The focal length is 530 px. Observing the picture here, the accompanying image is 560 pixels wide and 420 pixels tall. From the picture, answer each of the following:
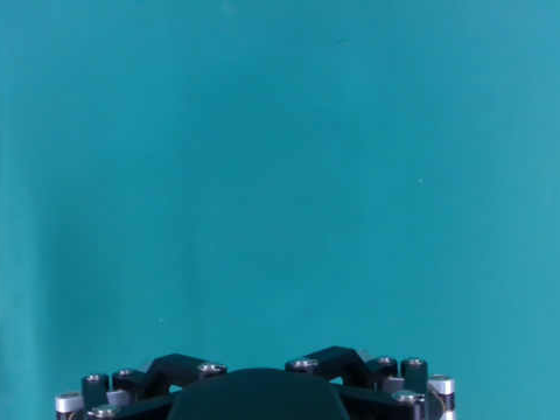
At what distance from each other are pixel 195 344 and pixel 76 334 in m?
0.101

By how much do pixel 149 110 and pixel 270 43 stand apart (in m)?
0.116

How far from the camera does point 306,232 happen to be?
1.481ft

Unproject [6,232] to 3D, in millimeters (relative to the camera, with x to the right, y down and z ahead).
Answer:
(-230, 19, 437)

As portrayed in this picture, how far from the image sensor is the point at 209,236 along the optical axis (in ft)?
1.465

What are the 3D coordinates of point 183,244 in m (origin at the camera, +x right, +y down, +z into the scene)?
(-0.082, 0.029, 0.445)

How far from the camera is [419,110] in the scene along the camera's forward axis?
0.457 metres

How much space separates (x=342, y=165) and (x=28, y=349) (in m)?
0.308

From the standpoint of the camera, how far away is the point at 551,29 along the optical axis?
0.463 m

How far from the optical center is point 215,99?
17.60 inches

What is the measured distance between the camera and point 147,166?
444 mm

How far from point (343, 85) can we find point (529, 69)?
15.9cm

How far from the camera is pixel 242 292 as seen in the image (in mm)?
448

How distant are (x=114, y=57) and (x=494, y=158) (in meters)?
0.333

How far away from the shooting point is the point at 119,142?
0.442 metres

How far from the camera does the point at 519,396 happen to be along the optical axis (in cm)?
46.2

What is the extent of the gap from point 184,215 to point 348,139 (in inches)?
6.05

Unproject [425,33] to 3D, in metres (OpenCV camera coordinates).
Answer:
(0.123, -0.150, 0.457)
